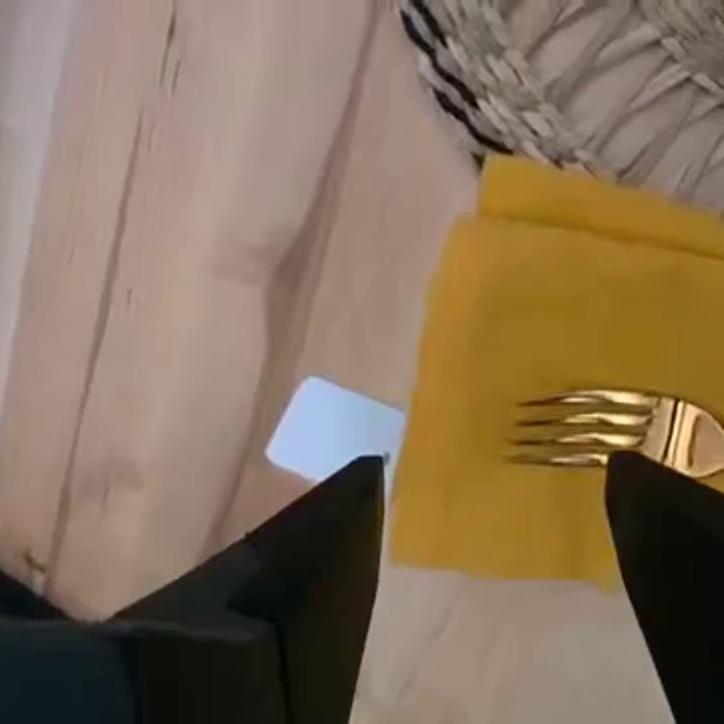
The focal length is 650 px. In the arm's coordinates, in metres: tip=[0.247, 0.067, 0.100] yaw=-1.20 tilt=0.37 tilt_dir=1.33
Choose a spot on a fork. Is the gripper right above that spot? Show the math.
Fork: at (586, 423)
Spot straight below the gripper: (569, 390)
Gap right in the picture ≈ 0.005 m
Gap up in the picture ≈ -0.010 m
Picture right, in the arm's axes = (cos(yaw), sin(yaw)) = (cos(-1.20), sin(-1.20)) = (0.362, -0.932)
Picture up, in the arm's axes = (-sin(yaw), cos(yaw)) = (0.932, 0.362)
Move = gap right * picture right + gap up * picture up = 0.005 * (0.362, -0.932) + (-0.010) * (0.932, 0.362) = (-0.008, -0.008) m
New position = tip + move = (0.247, 0.067) + (-0.008, -0.008) = (0.239, 0.059) m
Length of the move = sqrt((-0.008)^2 + (-0.008)^2) = 0.011 m
Lined up (within 0.02 m)? 0.011 < 0.02, so yes
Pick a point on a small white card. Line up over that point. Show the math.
Small white card: at (340, 425)
Spot straight below the gripper: (569, 390)
Gap right in the picture ≈ -0.088 m
Gap up in the picture ≈ -0.022 m
Picture right, in the arm's axes = (cos(yaw), sin(yaw)) = (cos(-1.20), sin(-1.20)) = (0.362, -0.932)
Picture up, in the arm's axes = (-sin(yaw), cos(yaw)) = (0.932, 0.362)
Move = gap right * picture right + gap up * picture up = -0.088 * (0.362, -0.932) + (-0.022) * (0.932, 0.362) = (-0.052, 0.074) m
New position = tip + move = (0.247, 0.067) + (-0.052, 0.074) = (0.195, 0.141) m
Length of the move = sqrt((-0.052)^2 + 0.074^2) = 0.090 m
Already lined up (within 0.02 m)? 0.090 >= 0.02, so no
